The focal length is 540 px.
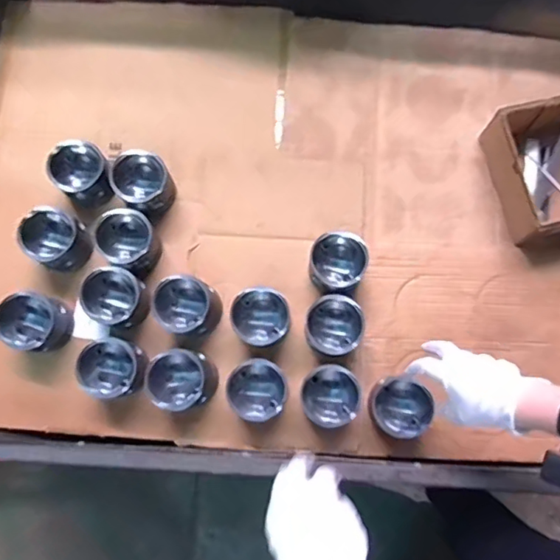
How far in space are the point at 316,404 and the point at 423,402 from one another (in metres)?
0.158

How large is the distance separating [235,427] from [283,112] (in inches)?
20.54

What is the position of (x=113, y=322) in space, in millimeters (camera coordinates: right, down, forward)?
(-239, 61, 790)

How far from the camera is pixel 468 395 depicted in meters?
0.587

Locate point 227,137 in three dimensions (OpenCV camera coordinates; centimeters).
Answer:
(-8.7, -23.8, 90.8)

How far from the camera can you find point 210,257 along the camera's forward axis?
2.861 feet

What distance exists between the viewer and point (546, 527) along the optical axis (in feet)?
4.071

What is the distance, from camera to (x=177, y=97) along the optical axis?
0.915 metres

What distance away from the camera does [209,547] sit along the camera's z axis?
129.4cm

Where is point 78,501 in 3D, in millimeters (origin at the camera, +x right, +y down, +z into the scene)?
(-455, 501, 1243)

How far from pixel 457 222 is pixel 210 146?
428 mm

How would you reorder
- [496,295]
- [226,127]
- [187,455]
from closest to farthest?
[187,455], [496,295], [226,127]

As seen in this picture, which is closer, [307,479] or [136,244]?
[307,479]

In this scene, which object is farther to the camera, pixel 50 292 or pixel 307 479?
pixel 50 292

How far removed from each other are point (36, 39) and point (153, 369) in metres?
0.602

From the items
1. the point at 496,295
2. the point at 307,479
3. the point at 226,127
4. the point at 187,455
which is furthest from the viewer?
the point at 226,127

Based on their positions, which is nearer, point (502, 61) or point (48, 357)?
point (48, 357)

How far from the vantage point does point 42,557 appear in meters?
1.206

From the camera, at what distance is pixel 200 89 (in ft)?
3.016

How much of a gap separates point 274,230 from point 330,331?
194 millimetres

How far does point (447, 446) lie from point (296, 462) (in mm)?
311

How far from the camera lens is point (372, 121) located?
90.8 centimetres

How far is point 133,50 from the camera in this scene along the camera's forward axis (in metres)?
0.927
